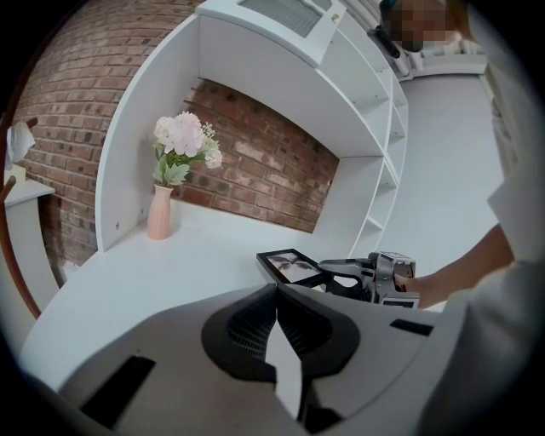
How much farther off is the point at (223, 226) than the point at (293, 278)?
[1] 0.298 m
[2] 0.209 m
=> 2
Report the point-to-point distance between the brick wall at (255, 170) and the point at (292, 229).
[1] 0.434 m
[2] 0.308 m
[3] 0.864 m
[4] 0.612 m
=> 2
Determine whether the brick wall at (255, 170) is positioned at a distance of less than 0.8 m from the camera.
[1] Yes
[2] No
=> 1
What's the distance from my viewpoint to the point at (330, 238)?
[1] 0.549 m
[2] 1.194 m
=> 1
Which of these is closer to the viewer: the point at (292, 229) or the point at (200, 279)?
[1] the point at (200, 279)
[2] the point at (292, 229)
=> 1
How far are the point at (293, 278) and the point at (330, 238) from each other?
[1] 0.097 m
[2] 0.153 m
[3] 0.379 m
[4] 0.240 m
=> 3
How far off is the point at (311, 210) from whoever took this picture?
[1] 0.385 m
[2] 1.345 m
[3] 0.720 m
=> 3
